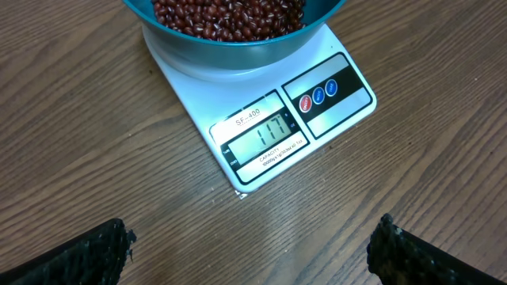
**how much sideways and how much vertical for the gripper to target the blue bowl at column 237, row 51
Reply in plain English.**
To line the gripper up with the blue bowl at column 237, row 51, it should move 9 mm to the left and 54 mm up.

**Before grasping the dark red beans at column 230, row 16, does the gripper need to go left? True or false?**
True.

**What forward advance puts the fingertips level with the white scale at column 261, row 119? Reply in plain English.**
The remaining forward travel before the fingers are even with the white scale at column 261, row 119 is 134 mm.

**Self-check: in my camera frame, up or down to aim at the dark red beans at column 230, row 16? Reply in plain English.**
Going by the hand-eye camera, the hand must shift toward the dark red beans at column 230, row 16 up.

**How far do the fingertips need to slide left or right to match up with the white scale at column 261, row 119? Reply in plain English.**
The off-center distance of the white scale at column 261, row 119 from the gripper centerline is 7 mm to the right.

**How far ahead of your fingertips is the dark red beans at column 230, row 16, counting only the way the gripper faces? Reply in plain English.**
In the gripper's forward direction, the gap from the tips to the dark red beans at column 230, row 16 measures 146 mm.

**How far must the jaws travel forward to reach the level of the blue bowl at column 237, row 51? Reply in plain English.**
Looking down the gripper's axis, the fingertips are behind the blue bowl at column 237, row 51 by 86 mm.

